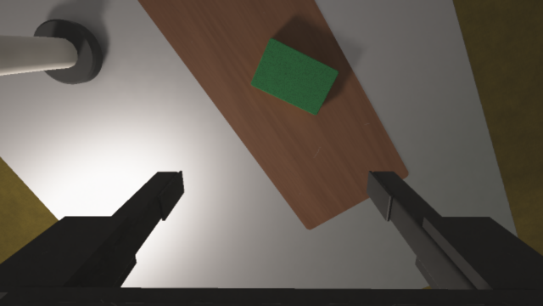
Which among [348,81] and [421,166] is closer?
[348,81]

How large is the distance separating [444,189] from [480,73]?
2.640 feet

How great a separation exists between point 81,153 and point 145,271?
0.27m

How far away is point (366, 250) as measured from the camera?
1.812 feet

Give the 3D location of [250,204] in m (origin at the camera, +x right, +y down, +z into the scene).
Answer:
(-0.038, 0.095, 0.517)

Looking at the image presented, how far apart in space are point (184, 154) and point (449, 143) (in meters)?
0.45

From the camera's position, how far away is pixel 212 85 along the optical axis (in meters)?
0.44

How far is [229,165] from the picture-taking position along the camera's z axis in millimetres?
490

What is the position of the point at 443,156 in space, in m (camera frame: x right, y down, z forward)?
(0.299, 0.007, 0.484)

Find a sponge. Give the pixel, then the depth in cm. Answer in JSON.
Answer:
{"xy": [294, 76], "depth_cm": 41.3}

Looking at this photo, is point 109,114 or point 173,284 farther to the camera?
point 173,284

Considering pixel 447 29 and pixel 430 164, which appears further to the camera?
pixel 430 164

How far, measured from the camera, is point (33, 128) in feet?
1.53

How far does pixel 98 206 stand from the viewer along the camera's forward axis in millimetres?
518

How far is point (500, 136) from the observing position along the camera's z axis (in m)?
1.14

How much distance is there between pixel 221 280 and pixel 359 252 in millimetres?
285

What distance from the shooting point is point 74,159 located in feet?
1.60

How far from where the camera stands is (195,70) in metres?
0.43
